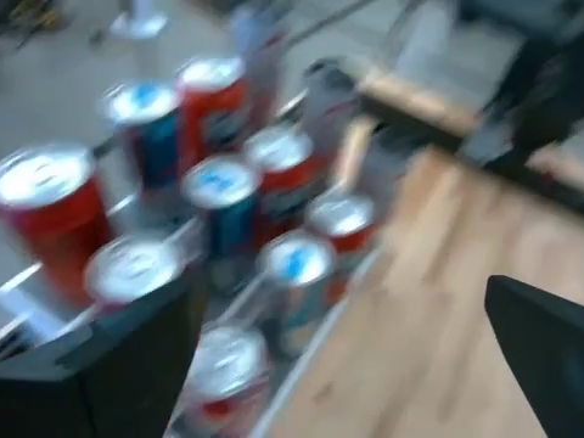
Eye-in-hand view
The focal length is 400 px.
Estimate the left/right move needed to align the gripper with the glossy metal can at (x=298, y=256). 21 mm to the left.
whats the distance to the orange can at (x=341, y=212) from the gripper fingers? 257 mm.
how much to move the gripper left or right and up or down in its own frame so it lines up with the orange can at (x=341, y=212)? 17 mm to the right / 60 mm down.
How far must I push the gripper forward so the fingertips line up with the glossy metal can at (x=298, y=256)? 188 mm.
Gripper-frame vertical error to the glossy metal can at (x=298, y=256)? 76 mm down.
